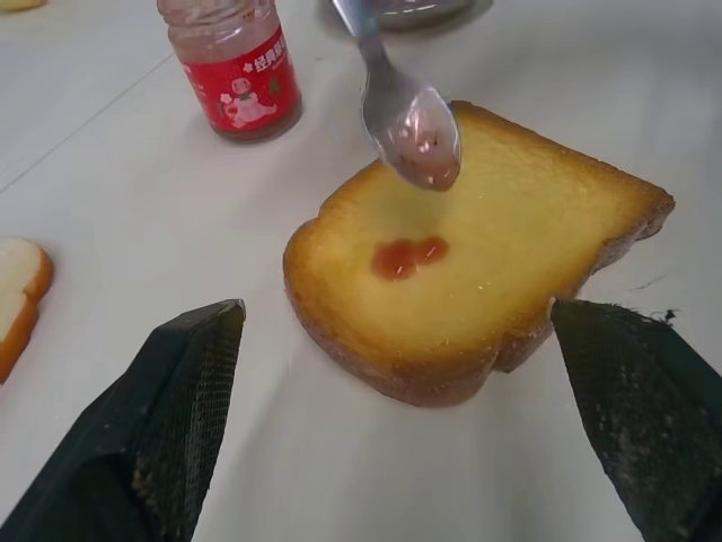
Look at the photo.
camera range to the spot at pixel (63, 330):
0.199m
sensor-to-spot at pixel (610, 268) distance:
0.176m
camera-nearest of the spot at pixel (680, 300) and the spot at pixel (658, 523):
The spot at pixel (658, 523)
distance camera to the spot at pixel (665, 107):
0.221m
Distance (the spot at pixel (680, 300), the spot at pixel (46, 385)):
0.253m
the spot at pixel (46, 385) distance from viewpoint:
0.184m
